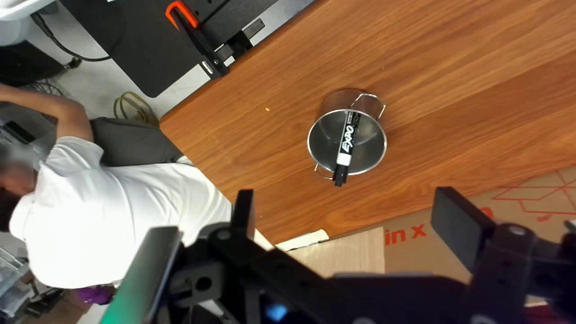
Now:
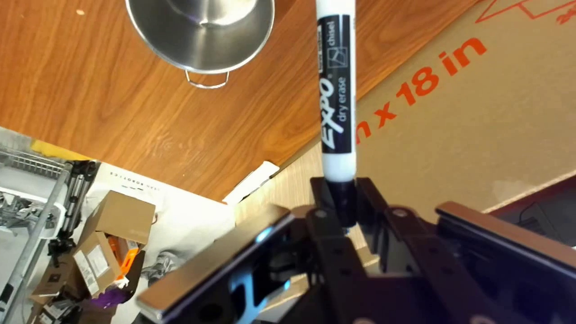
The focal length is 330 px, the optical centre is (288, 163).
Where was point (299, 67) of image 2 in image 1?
[373, 181]
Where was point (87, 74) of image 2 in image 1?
[247, 137]
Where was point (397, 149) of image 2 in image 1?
[420, 256]
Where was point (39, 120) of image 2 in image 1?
[199, 149]
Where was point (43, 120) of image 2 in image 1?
[201, 150]
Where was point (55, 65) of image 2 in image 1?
[233, 126]
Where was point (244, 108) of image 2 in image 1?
[327, 191]
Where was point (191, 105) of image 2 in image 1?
[296, 176]
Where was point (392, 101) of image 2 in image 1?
[426, 225]
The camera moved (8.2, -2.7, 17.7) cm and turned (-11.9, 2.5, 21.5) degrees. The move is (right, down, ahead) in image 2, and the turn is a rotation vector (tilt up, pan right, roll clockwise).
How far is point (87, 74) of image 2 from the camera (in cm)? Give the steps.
In image 1: (247, 137)
Lens distortion: small
Corrected for the turn = (247, 137) rotated by (11.9, -2.5, -21.5) degrees = (211, 88)
Shift in x = 211 - 87 = 124 px
Pixels from centre = 211 - 288 = -77 px
Depth = (focal length · move right - pixels from centre · move ahead) / shift = (330 · 8.2 - (-77) · 17.7) / 124 = (2706 - (-1362.9)) / 124 = 4068.9 / 124 = 32.8 cm
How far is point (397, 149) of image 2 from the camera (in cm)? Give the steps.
In image 1: (420, 256)
Lens distortion: small
Corrected for the turn = (420, 256) rotated by (11.9, -2.5, -21.5) degrees = (413, 136)
Shift in x = 413 - 397 = 16 px
Pixels from centre = 413 - 288 = 125 px
Depth = (focal length · move right - pixels from centre · move ahead) / shift = (330 · 8.2 - 125 · 17.7) / 16 = (2706 - 2212.5) / 16 = 493.5 / 16 = 30.8 cm
